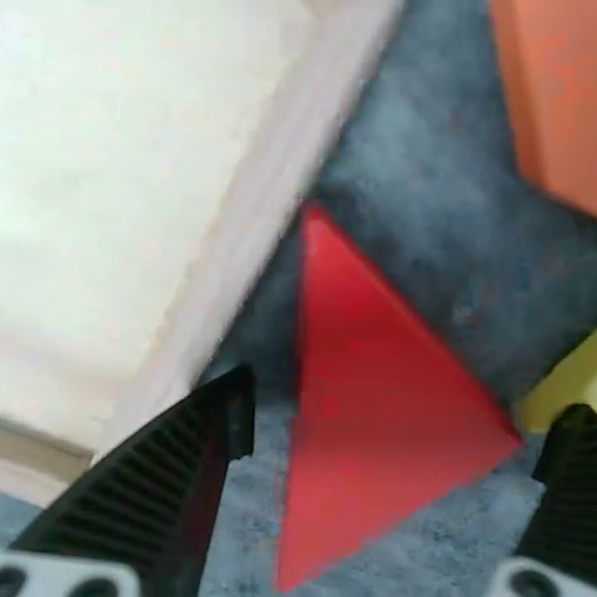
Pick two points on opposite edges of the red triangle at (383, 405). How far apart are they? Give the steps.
Physical size ≈ 4.2 cm
Edge pixels: (302, 399), (504, 414)
Size in pixels = √((504 − 302)² + (414 − 399)²) = 203 px
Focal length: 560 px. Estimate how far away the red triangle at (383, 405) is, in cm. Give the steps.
Distance = focal length × physical size / size in pixels = 560 × 4.2 / 203 = 11.6 cm
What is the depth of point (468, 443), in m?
0.117
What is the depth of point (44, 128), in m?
0.101
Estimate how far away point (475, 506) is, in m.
0.138
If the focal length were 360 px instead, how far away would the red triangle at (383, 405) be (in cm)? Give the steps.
Distance = focal length × physical size / size in pixels = 360 × 4.2 / 203 = 7.4 cm
